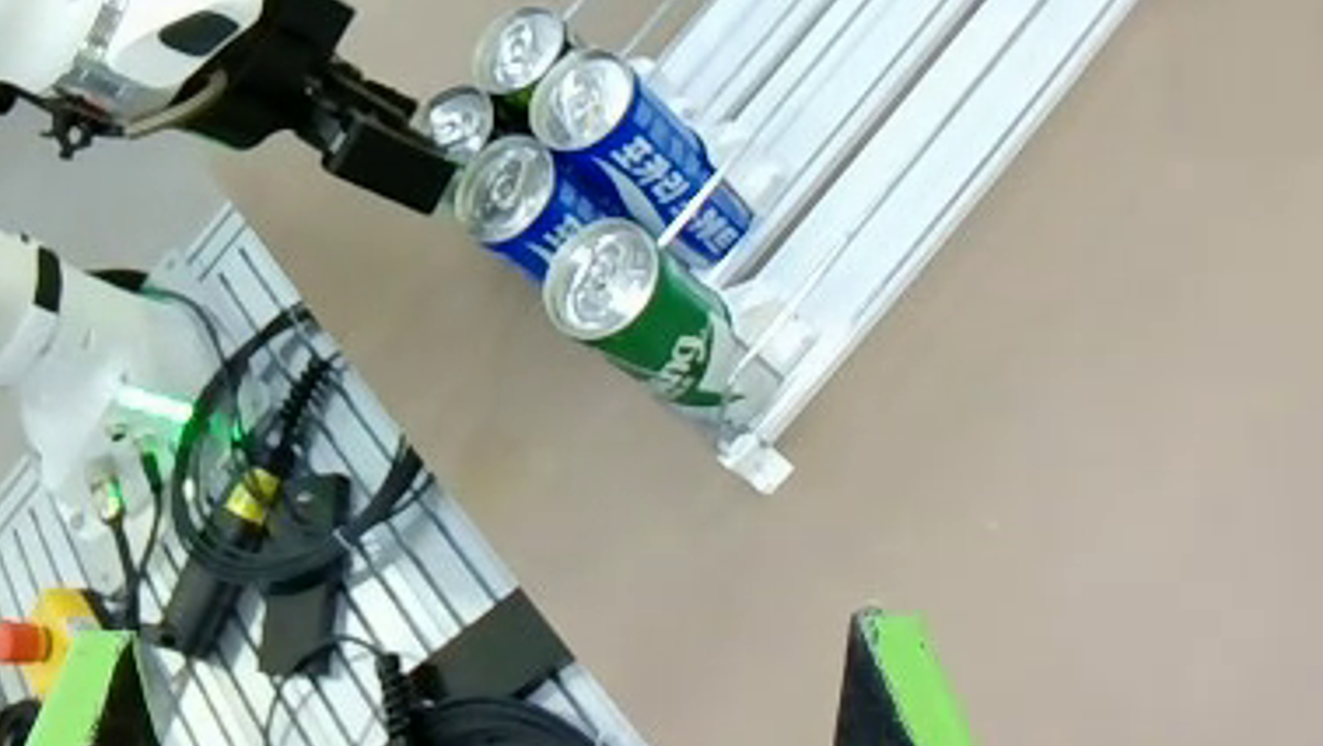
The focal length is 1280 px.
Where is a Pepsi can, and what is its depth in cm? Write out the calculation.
Location: (516, 197)
Edge pixels: (485, 242), (562, 165)
Size in the image = √((562 − 485)² + (242 − 165)²) = 109 px
Real size ≈ 4.7 cm
Distance = focal length × real size ÷ size in the image = 1280 × 4.7 ÷ 109 = 55.2 cm
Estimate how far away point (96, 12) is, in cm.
47.6
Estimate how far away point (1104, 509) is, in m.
0.494
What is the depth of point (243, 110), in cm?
53.9
